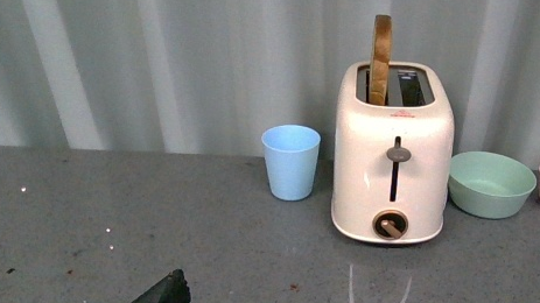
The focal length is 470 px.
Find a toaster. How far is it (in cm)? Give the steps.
Location: (392, 147)
Endpoints: (335, 149), (450, 156)
Size in pixels = √((450 − 335)² + (156 − 149)²) = 115 px
Real size ≈ 12.5 cm
Distance = focal length × real size ÷ size in pixels = 470 × 12.5 ÷ 115 = 51.1 cm
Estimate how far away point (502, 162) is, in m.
0.689
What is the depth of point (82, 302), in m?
0.468
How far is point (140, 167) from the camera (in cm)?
71.0
